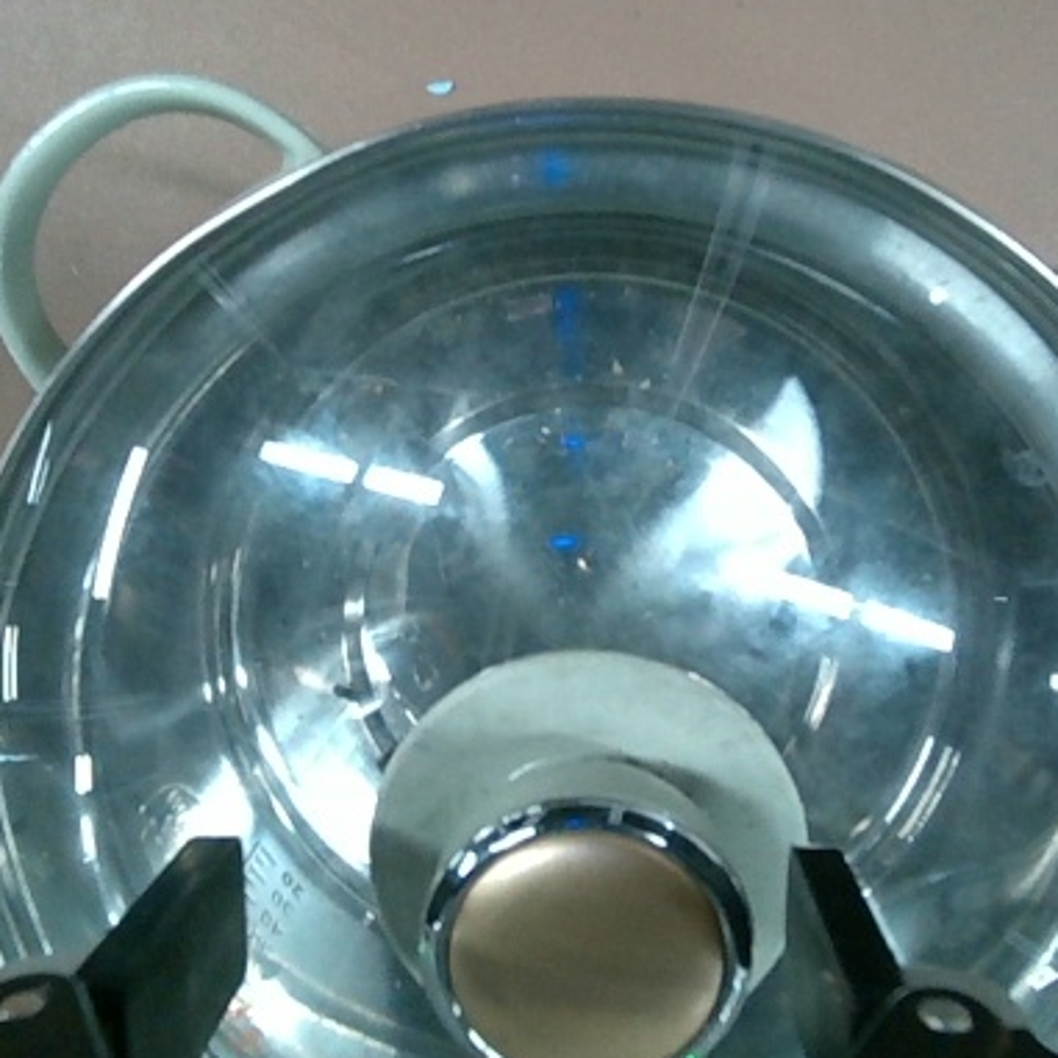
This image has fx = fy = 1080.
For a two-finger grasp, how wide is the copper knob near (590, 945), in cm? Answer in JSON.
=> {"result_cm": 3.6}
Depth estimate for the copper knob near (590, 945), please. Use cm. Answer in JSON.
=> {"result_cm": 13.9}
